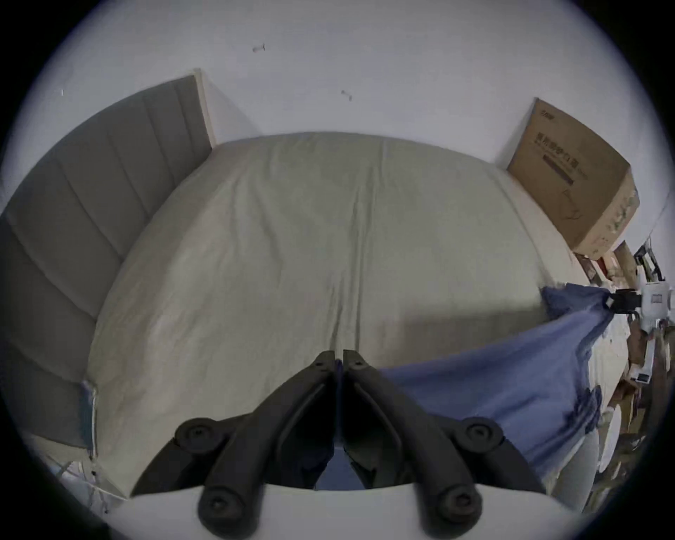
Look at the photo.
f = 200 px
relative depth the surface at 444,221 wrt the surface at 356,306 (centimetres): 13.0
nearer to lens (the surface at 416,350 / the surface at 450,181): surface at 416,350
the surface at 421,182 z-depth (centimetres): 51.9
the surface at 197,150 distance from lens (centimetres): 54.8
the surface at 299,161 observed depth (centimetres): 55.8
